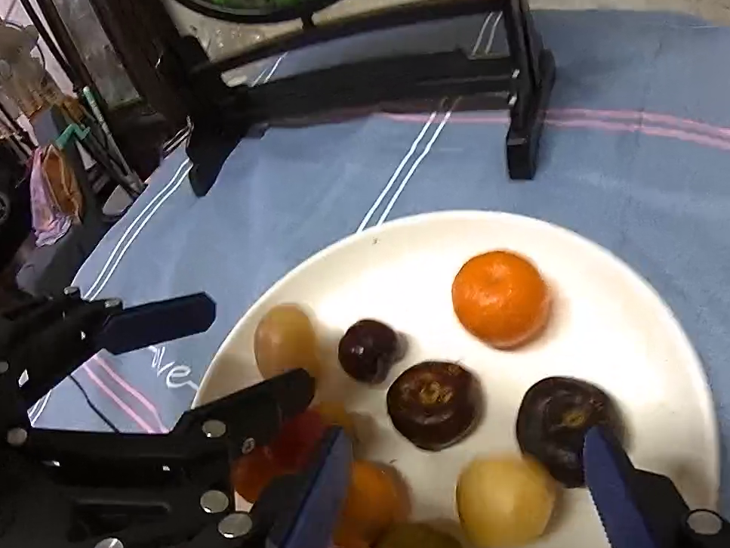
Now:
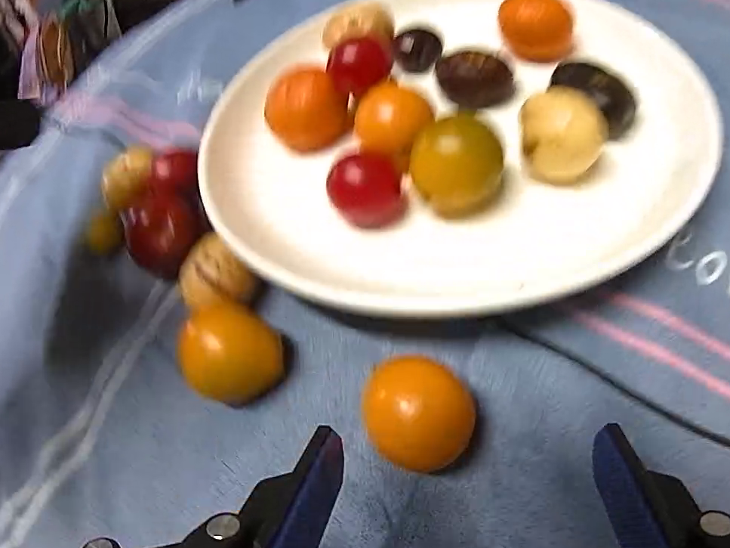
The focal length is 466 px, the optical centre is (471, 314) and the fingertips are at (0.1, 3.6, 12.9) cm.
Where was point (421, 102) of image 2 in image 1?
[379, 476]
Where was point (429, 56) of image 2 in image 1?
[386, 358]
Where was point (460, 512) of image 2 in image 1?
out of view
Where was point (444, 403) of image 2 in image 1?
out of view
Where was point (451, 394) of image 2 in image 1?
out of view
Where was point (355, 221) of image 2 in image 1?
out of view
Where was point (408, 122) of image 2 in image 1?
[369, 508]
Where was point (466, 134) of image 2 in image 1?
out of view
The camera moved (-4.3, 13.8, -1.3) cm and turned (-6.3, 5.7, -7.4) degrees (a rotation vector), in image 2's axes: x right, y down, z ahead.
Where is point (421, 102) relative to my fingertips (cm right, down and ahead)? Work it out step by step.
Same point in image 1: (379, 476)
Lens distortion: too large to triangulate
Depth ≈ 18.4 cm
Right of the camera ≈ -2.1 cm
Down from the camera ≈ -9.1 cm
From the fingertips = (right, down, depth) − fingertips = (-2.1, -9.1, 18.4) − (0.1, 3.6, 12.9) = (-2.2, -12.7, 5.5) cm
Between the fingers? no
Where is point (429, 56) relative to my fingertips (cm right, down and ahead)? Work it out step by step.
Same point in image 1: (386, 358)
Lens distortion: too large to triangulate
Depth ≈ 23.7 cm
Right of the camera ≈ -2.4 cm
Down from the camera ≈ -14.8 cm
From the fingertips = (right, down, depth) − fingertips = (-2.4, -14.8, 23.7) − (0.1, 3.6, 12.9) = (-2.5, -18.4, 10.8) cm
Between the fingers? no
